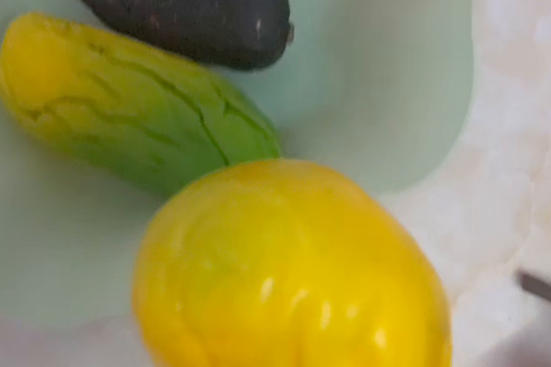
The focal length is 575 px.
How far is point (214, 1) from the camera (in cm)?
20.4
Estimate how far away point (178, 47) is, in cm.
21.2
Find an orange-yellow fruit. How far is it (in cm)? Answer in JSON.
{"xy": [295, 336], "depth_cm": 6.3}
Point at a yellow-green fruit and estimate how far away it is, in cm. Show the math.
Pixel: (126, 105)
Edge pixels: (109, 172), (162, 50)
Span in pixels = sqrt((162 - 109)**2 + (172 - 50)**2) = 133 px
Real span ~ 4.4 cm
Depth = focal length * real span / span in pixels = 575 * 4.4 / 133 = 19.0 cm
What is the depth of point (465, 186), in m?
0.24
